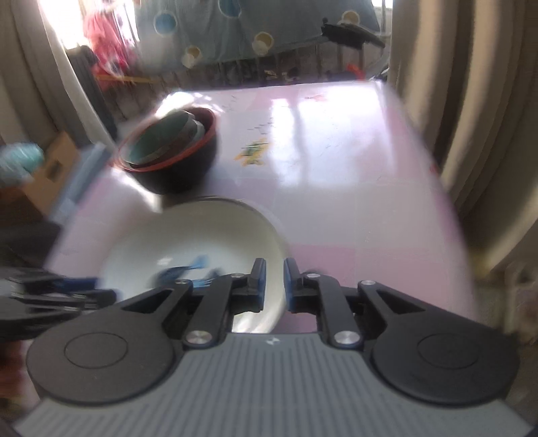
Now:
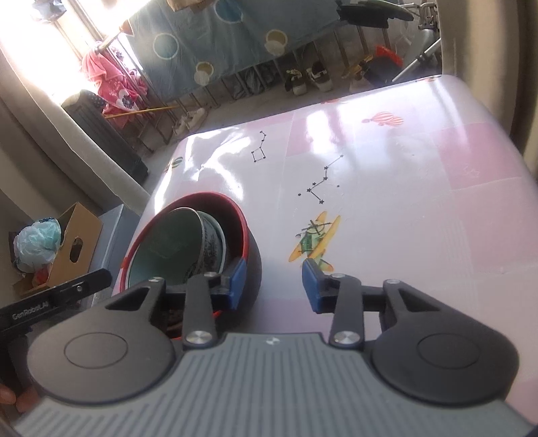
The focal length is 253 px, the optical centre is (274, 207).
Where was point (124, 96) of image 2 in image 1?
[114, 62]
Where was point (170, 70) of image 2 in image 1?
[162, 46]
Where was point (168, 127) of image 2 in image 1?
[145, 98]
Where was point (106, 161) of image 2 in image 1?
[88, 110]
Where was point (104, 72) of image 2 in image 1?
[102, 34]
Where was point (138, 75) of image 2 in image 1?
[132, 45]
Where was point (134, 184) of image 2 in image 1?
[107, 137]
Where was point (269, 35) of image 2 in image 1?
[258, 36]
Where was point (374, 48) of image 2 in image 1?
[346, 66]
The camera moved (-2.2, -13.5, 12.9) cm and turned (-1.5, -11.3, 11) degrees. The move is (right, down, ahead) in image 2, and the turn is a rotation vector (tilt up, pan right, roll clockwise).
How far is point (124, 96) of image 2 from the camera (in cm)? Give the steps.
Match in image 1: (114, 62)
Lens distortion: too large to triangulate
Depth ≈ 189.3 cm
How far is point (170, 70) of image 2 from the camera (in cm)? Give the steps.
Match in image 1: (162, 46)
Lens distortion: too large to triangulate
Depth ≈ 164.8 cm
